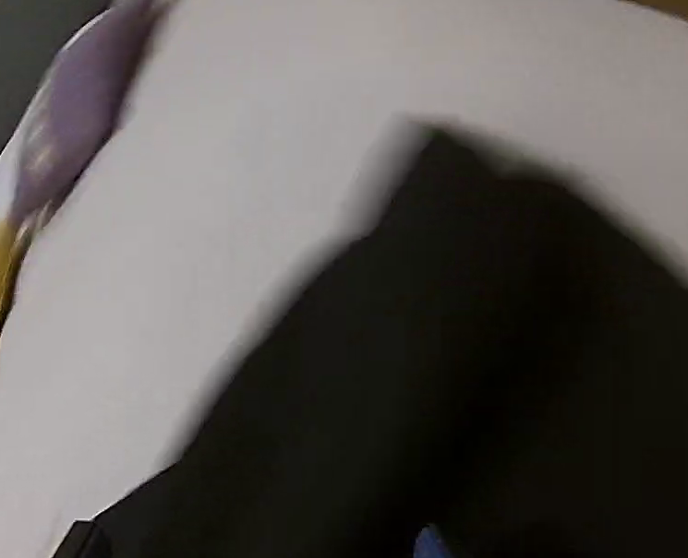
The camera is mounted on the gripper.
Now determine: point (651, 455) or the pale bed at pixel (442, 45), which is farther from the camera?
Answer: the pale bed at pixel (442, 45)
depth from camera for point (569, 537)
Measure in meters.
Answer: around 0.120 meters
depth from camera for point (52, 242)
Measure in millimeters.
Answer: around 856 millimeters
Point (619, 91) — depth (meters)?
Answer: around 0.205 meters
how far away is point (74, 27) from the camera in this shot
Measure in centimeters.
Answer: around 159.0 centimeters
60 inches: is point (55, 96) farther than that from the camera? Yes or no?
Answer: no
